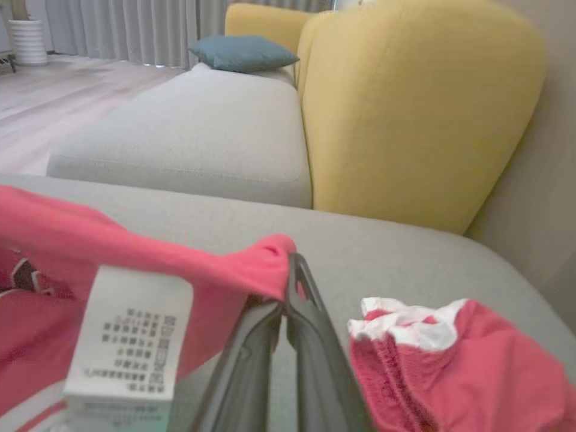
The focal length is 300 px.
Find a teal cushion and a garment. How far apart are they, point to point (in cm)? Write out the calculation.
Teal cushion: pixel (245, 54), depth ~ 148.4 cm
Garment: pixel (455, 374), depth ~ 20.6 cm
Gap in the image plane ~ 108.2 cm
Depth gap = 148.4 - 20.6 = 127.8 cm
Distance = sqrt(gap in the image plane**2 + depth gap**2) = sqrt(108.2**2 + 127.8**2) = 167.5 cm
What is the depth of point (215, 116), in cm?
78.5
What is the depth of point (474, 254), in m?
0.443
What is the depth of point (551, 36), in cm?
45.6
